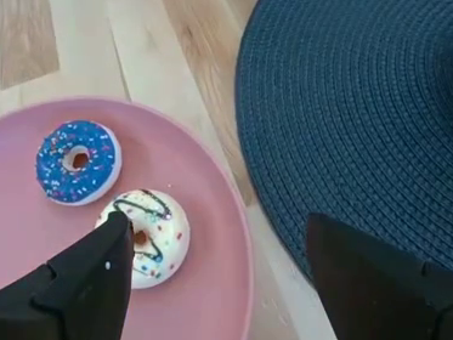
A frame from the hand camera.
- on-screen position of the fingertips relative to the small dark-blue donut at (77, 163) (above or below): below
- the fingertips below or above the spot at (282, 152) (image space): below
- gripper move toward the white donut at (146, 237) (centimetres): 2.8 to the left, then 4.6 down, then 6.9 forward
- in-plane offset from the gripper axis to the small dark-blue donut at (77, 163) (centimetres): 6.7 to the left, then 2.1 down
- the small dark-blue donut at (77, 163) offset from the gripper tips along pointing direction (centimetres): 10.5
